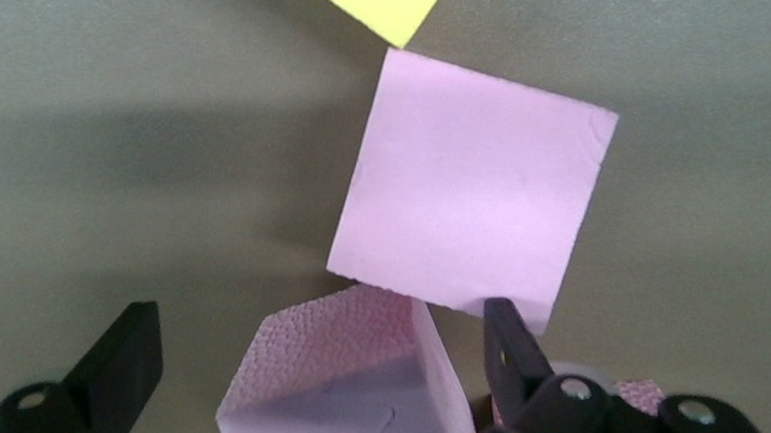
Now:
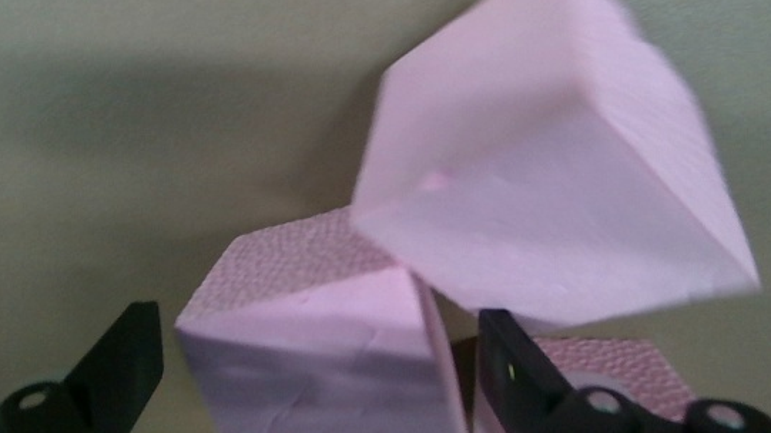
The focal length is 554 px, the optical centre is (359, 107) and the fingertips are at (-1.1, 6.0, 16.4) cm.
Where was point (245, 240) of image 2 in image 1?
[274, 320]
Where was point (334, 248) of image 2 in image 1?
[353, 331]
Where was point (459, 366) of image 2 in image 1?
[480, 423]
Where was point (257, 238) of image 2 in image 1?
[284, 319]
